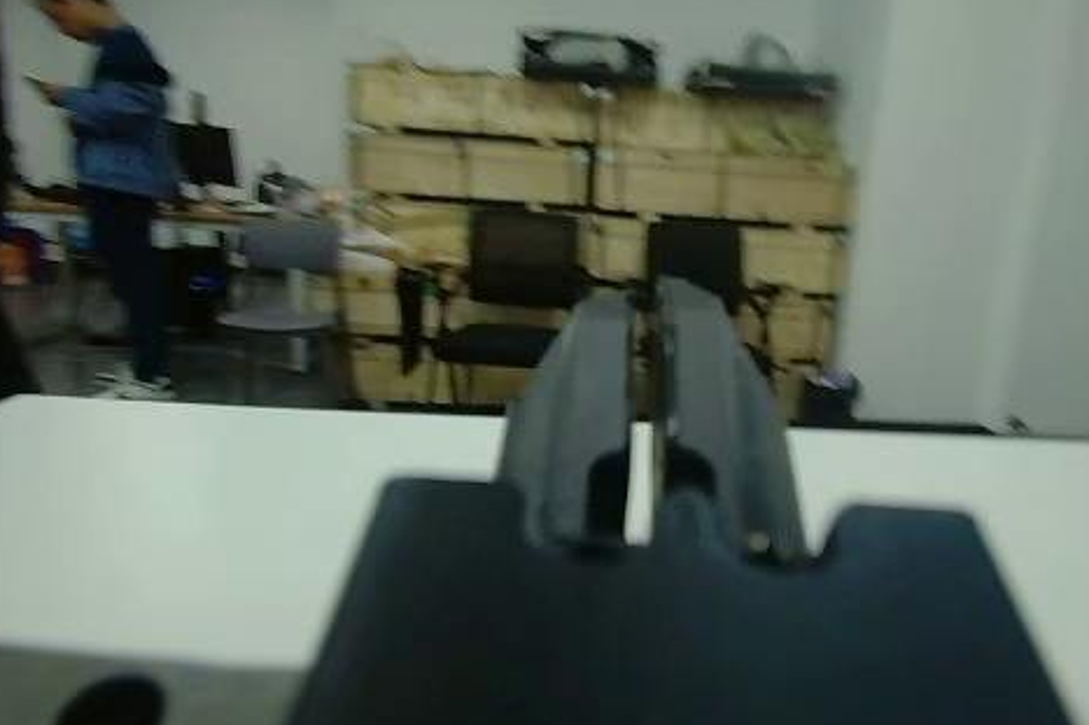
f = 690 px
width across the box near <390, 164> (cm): 22
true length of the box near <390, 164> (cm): 46
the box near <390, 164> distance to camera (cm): 276
